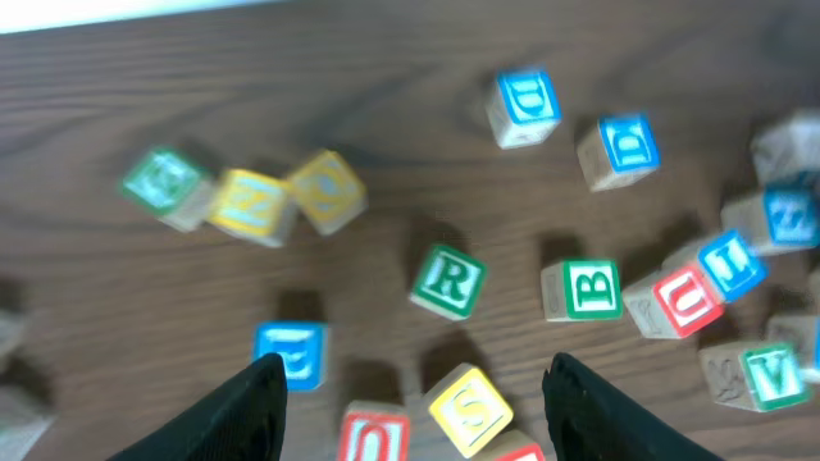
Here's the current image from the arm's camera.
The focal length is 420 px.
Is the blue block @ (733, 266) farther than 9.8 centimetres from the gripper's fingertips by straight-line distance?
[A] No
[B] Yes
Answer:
[B] Yes
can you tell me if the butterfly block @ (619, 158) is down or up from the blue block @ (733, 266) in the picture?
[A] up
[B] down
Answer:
[A] up
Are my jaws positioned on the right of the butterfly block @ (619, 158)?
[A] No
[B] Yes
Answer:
[A] No
